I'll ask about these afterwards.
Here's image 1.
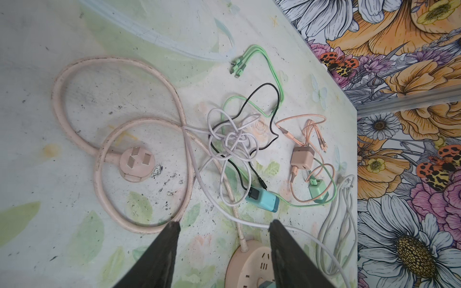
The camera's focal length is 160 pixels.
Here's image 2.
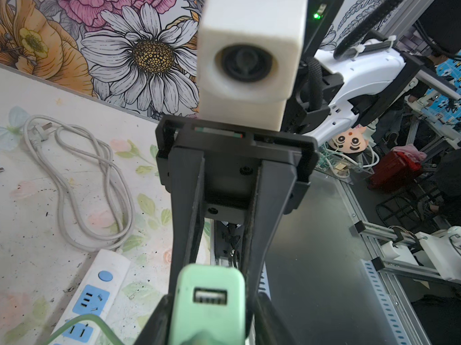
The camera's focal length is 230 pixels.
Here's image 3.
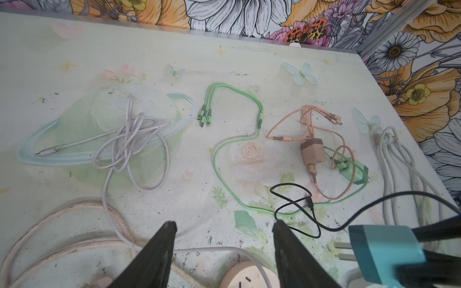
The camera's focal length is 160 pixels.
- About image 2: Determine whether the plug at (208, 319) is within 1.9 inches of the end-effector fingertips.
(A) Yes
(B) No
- A
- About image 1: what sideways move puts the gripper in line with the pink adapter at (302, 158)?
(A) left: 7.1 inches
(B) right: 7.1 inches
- B
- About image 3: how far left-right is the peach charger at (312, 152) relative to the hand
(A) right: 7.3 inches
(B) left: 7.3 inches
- A
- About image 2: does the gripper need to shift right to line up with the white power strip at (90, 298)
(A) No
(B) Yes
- A
